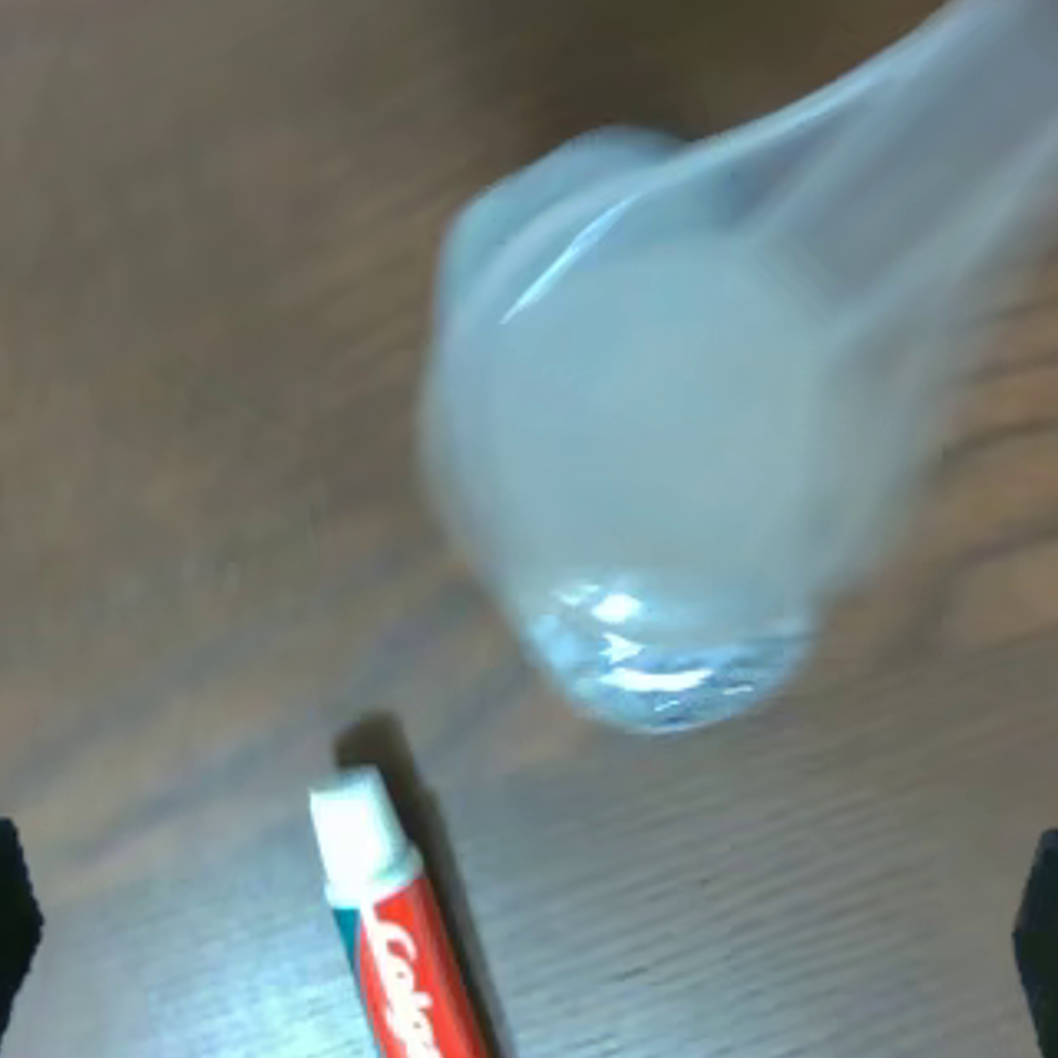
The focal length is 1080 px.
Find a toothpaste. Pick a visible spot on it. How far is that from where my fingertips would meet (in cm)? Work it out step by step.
Where the fingertips would meet: at (507, 911), depth ≈ 9.5 cm
Toothpaste: at (428, 1036), depth ≈ 22.9 cm
Forward = object depth - fingertip depth = 22.9 - 9.5 = 13.4 cm
Right of the fingertips ≈ -1.7 cm
Down from the fingertips ≈ 7.6 cm
Straight-line distance = sqrt(forward^2 + right^2 + down^2) = sqrt(13.4^2 + (-1.7)^2 + 7.6^2) = 15.5 cm
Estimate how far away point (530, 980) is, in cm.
24.7
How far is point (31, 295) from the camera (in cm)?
24.7
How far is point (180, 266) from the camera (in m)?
0.245
